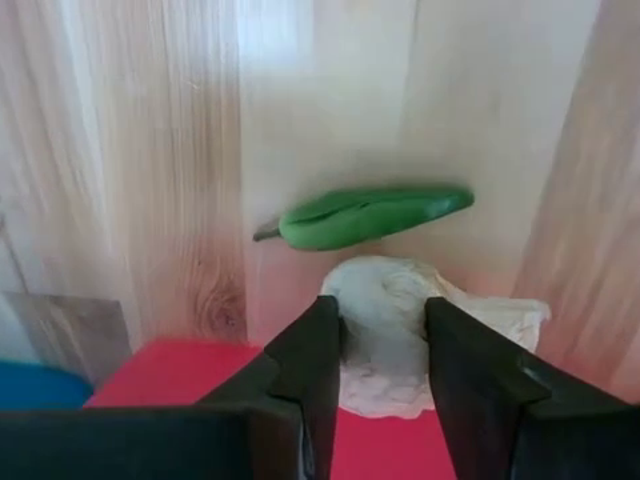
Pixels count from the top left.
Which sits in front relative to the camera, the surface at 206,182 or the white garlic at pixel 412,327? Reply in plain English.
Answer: Comparing the surface at 206,182 with the white garlic at pixel 412,327, the nearer to the camera is the white garlic at pixel 412,327.
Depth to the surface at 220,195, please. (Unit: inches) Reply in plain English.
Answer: Measured from the camera, the surface at 220,195 is 5.1 in away.
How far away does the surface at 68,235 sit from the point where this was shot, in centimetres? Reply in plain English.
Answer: The surface at 68,235 lies at roughly 14.1 cm from the camera.
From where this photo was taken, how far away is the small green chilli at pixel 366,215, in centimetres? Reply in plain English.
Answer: Along the camera's viewing axis, the small green chilli at pixel 366,215 is 11.7 cm out.
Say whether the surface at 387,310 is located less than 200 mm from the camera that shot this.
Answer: Yes
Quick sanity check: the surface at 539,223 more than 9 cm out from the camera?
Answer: Yes
